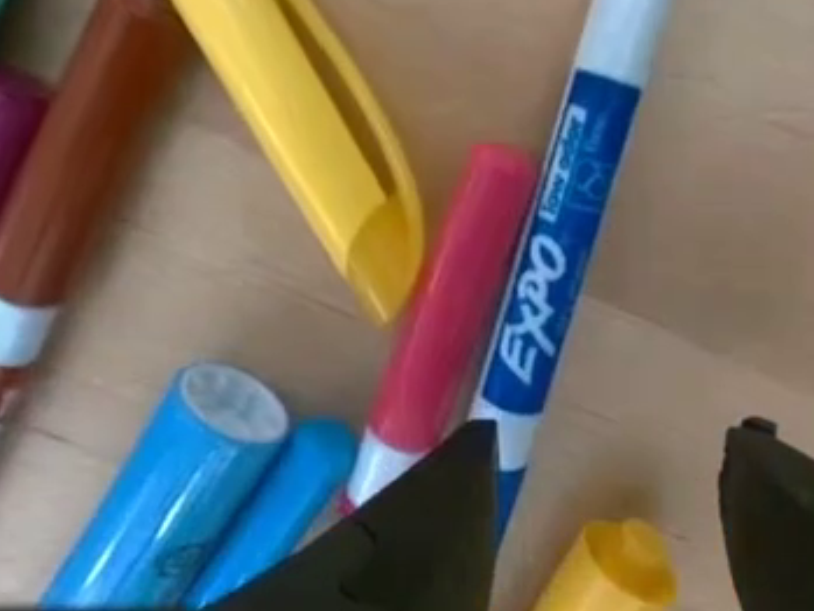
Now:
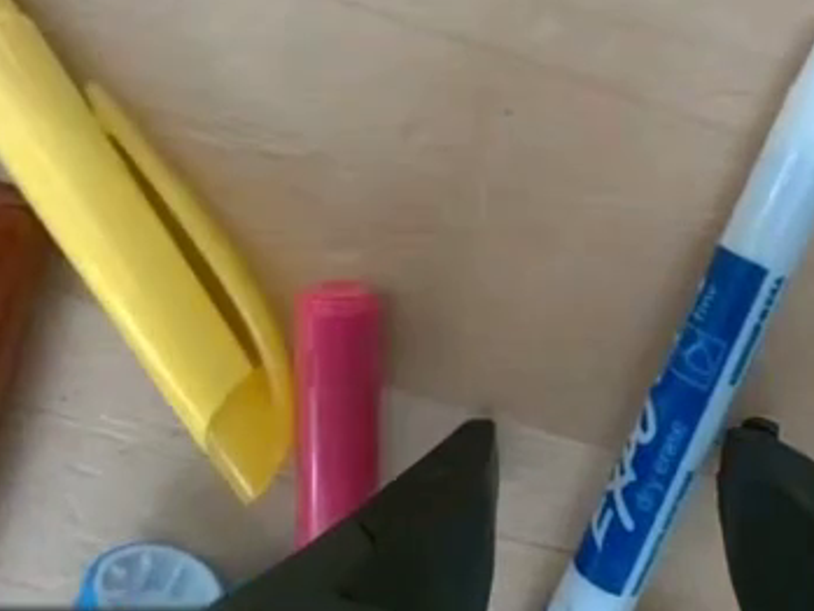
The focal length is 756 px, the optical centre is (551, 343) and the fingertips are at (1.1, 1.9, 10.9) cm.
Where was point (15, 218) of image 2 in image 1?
[161, 21]
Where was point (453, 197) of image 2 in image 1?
[540, 65]
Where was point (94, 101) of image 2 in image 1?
out of view
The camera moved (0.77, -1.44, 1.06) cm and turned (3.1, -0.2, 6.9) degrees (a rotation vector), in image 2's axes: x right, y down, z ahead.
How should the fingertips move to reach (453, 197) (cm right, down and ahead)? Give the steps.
In image 1: (540, 65)
Lens distortion: small
With the camera's turn undone = (540, 65) rotated by (-3.1, 0.2, -6.9) degrees = (513, 114)
Disparity in y = 114 - 197 = -83 px
Pixels from centre = 114 - 343 = -229 px
Depth = (focal length * move down - pixels from centre * move ahead) / disparity = (756 * (-1.44) - (-229) * 1.06) / (-83) = (-1088.64 - (-242.74)) / (-83) = -845.9 / (-83) = 10.2 cm
Right of the camera = (x - centre x) * depth / focal length = (453 - 551) * 10.2 / 756 = -1.3 cm
Down from the camera = (y - centre y) * depth / focal length = (197 - 343) * 10.2 / 756 = -2.0 cm
Offset = (right, down, depth) - fingertips = (-1.3, -2.0, 10.2) - (1.1, 1.9, 10.9) = (-2.4, -3.9, -0.7) cm
Is that point where the fingertips would close? no
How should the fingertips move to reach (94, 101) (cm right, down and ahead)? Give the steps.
In image 1: out of view, so can't triangulate
Depth: about 9.1 cm
Right of the camera = (x - centre x) * depth / focal length = (94 - 551) * 9.1 / 756 = -5.5 cm
Down from the camera = (y - centre y) * depth / focal length = (101 - 343) * 9.1 / 756 = -2.9 cm
Offset = (right, down, depth) - fingertips = (-5.5, -2.9, 9.1) - (1.1, 1.9, 10.9) = (-6.6, -4.8, -1.8) cm
Is that point where the fingertips would close? no
